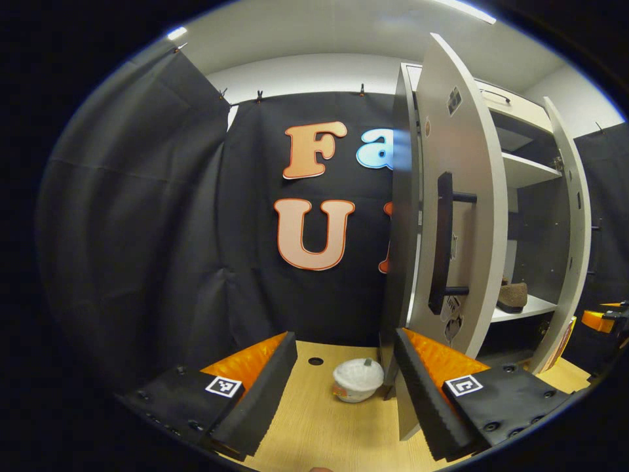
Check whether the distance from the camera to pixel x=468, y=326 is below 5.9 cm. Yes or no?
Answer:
No.
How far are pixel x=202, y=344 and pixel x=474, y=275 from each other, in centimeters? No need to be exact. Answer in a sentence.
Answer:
The actual distance between pixel x=202, y=344 and pixel x=474, y=275 is close to 97 cm.
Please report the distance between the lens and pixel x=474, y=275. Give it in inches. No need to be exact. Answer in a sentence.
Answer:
Seen from the camera, pixel x=474, y=275 lies at a depth of 6 in.
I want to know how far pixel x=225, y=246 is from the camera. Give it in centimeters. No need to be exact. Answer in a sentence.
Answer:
The distance between the lens and pixel x=225, y=246 is 89 cm.
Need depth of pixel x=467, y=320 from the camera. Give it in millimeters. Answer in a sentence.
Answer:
From the viewpoint of this photo, pixel x=467, y=320 is 144 mm away.
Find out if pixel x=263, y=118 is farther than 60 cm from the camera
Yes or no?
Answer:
Yes.
